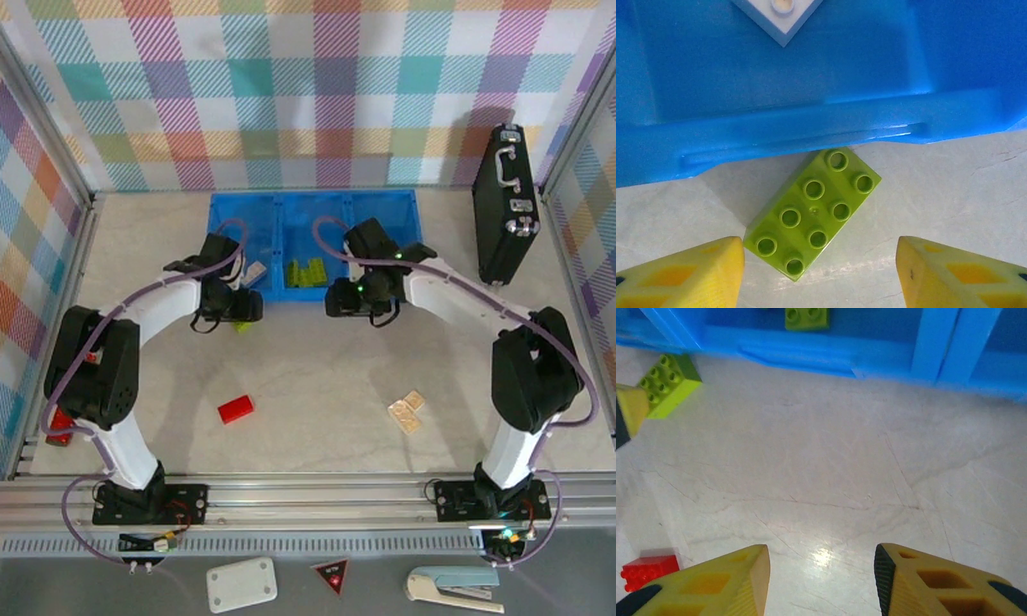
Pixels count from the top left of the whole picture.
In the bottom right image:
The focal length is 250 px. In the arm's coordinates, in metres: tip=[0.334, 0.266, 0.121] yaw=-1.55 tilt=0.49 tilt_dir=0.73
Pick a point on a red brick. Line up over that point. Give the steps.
Red brick: at (648, 570)
Where the gripper would land: (867, 496)
Error right in the image ≈ -0.231 m
Error up in the image ≈ -0.092 m
Image right, in the arm's axes = (cos(yaw), sin(yaw)) = (cos(-1.55), sin(-1.55)) = (0.021, -1.000)
Image up, in the arm's axes = (-sin(yaw), cos(yaw)) = (1.000, 0.021)
Move = error right × image right + error up × image up = -0.231 × (0.021, -1.000) + (-0.092) × (1.000, 0.021) = (-0.097, 0.229) m
Goal = tip + move = (0.334, 0.266) + (-0.097, 0.229) = (0.237, 0.495) m
Distance to move = √((-0.097)² + 0.229²) = 0.249 m
Lined up already (within 0.02 m)? 0.249 ≥ 0.02, so no
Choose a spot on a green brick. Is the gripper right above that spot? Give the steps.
Green brick: at (667, 385)
Where the gripper would land: (867, 496)
Error right in the image ≈ -0.171 m
Error up in the image ≈ 0.094 m
Image right, in the arm's axes = (cos(yaw), sin(yaw)) = (cos(-1.55), sin(-1.55)) = (0.021, -1.000)
Image up, in the arm's axes = (-sin(yaw), cos(yaw)) = (1.000, 0.021)
Move = error right × image right + error up × image up = -0.171 × (0.021, -1.000) + 0.094 × (1.000, 0.021) = (0.090, 0.173) m
Goal = tip + move = (0.334, 0.266) + (0.090, 0.173) = (0.424, 0.439) m
Distance to move = √(0.090² + 0.173²) = 0.195 m
Lined up (within 0.02 m)? 0.195 ≥ 0.02, so no
